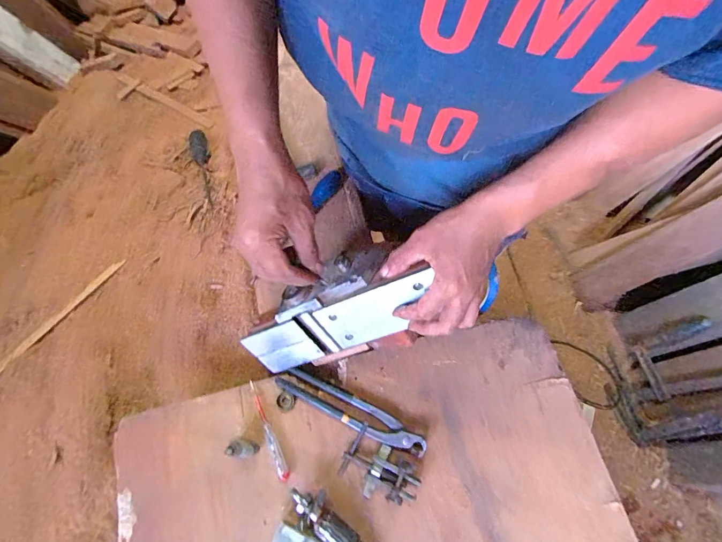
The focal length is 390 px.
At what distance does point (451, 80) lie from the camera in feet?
0.95

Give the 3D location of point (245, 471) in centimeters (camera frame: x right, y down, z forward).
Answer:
(-15.7, 27.3, 52.8)

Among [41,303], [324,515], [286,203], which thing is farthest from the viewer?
[41,303]

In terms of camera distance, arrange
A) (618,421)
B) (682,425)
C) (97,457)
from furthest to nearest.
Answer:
(618,421) → (682,425) → (97,457)

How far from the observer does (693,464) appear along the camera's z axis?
1.09 metres

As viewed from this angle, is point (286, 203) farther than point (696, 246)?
No

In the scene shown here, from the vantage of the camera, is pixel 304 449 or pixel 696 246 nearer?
pixel 304 449

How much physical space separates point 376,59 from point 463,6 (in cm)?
8.3

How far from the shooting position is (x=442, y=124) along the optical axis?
0.34 metres

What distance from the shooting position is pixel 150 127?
0.97m

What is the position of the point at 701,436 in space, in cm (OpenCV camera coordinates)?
(88.2, 42.9, 100.3)

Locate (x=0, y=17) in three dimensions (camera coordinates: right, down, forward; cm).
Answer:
(-99.2, -69.7, 106.6)

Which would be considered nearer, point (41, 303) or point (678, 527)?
point (41, 303)

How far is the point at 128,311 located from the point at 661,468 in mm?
1432

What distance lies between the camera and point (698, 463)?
107.8 centimetres

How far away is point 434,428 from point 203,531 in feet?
1.10

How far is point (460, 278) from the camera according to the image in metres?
0.40

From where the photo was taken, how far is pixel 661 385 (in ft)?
3.62

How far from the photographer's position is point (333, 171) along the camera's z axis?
679mm

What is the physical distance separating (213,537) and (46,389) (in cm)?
38.1

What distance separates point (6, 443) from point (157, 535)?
0.34m

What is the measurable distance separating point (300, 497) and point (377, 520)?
10.5 cm

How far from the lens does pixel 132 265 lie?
777mm
